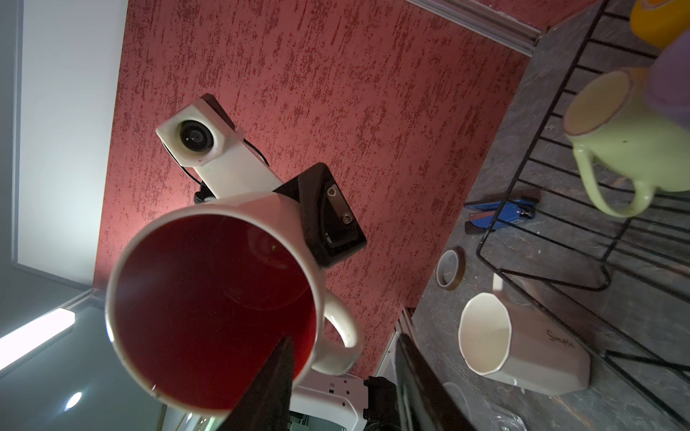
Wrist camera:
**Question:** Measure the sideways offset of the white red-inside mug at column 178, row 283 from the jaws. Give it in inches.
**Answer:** For the white red-inside mug at column 178, row 283: 3.3 inches to the left.

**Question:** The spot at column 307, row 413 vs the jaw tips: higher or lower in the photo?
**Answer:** In the photo, the spot at column 307, row 413 appears lower than the jaw tips.

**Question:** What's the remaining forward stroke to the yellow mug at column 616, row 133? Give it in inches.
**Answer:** Approximately 5.7 inches.

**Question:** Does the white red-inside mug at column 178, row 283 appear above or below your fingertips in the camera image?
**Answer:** In the camera image, the white red-inside mug at column 178, row 283 is above the fingertips.

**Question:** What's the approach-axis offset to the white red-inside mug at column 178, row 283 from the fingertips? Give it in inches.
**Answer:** Looks like 1.5 inches.

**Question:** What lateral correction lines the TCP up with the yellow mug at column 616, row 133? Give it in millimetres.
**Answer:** Best guess: 236 millimetres to the right.

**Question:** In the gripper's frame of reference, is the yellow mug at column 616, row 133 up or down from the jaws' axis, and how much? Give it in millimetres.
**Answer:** The TCP, moving up or down in gripper coordinates to center on the yellow mug at column 616, row 133, needs to go 49 millimetres up.

